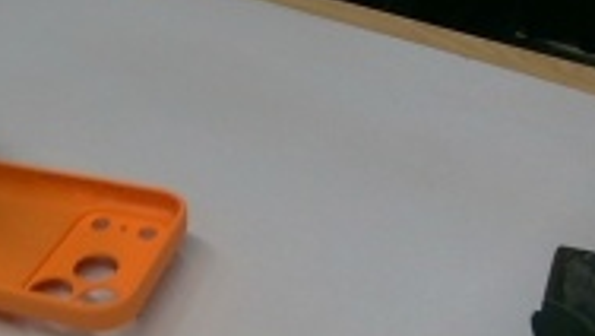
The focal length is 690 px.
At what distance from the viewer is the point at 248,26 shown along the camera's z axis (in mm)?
500

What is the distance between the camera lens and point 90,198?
0.273 meters

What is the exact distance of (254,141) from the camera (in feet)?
1.168

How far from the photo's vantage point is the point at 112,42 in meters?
0.457

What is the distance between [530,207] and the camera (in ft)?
1.065

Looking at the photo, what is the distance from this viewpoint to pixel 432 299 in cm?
26.3

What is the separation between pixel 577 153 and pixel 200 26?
10.11 inches

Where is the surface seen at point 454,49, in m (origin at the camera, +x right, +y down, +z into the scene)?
(0.111, -0.085, 0.545)

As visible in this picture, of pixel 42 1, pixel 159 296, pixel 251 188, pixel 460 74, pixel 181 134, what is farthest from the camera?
pixel 42 1

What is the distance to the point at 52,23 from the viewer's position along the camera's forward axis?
48.0 cm

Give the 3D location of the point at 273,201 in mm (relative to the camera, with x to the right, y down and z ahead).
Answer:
(-11, 15, 309)

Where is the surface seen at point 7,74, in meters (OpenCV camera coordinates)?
(-0.176, -0.058, 0.403)

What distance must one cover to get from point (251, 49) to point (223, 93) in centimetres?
7.3

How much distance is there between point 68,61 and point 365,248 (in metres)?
0.242

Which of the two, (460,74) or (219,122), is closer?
(219,122)

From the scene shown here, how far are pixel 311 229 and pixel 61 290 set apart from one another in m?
0.108

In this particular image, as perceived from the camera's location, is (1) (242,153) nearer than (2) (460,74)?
Yes

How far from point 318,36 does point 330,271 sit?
0.839 ft

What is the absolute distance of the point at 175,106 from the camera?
38.4 cm

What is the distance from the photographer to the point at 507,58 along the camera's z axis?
0.534 meters

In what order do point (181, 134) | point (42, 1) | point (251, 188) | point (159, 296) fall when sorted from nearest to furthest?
point (159, 296) < point (251, 188) < point (181, 134) < point (42, 1)

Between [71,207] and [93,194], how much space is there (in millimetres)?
11

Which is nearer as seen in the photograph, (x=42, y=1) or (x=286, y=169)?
(x=286, y=169)
